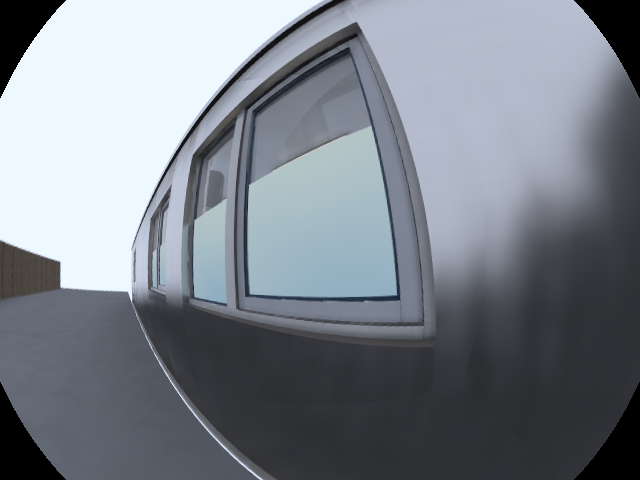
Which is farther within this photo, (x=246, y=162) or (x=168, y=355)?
(x=168, y=355)

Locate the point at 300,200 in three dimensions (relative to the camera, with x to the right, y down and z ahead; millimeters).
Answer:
(-67, -135, 712)

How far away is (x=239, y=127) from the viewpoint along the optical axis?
1.030 m

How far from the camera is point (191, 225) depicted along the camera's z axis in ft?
4.400

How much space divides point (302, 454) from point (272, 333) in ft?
1.743

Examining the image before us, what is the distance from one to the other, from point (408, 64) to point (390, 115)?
178 mm

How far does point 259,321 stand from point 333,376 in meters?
0.383

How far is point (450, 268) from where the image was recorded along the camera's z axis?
34.9cm

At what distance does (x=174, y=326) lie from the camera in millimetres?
1388

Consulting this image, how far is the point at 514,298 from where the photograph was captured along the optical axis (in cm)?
26.1

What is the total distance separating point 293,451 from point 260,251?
850mm

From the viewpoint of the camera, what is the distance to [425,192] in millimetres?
391

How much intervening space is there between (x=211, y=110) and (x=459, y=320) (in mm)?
1954

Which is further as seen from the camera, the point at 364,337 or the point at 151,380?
the point at 151,380

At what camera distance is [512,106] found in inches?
10.13

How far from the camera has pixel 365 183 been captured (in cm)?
56.8

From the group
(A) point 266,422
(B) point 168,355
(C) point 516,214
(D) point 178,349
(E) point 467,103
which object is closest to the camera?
(C) point 516,214

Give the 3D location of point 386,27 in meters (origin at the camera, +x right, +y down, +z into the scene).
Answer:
(0.240, -0.766, 0.454)

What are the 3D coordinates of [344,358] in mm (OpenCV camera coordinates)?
(61, 294, 464)

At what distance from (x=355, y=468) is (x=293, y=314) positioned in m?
0.592

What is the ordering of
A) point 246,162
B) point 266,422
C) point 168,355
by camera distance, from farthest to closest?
point 168,355 → point 246,162 → point 266,422

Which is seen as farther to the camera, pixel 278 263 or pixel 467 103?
pixel 278 263

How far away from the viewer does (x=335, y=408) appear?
45.6cm
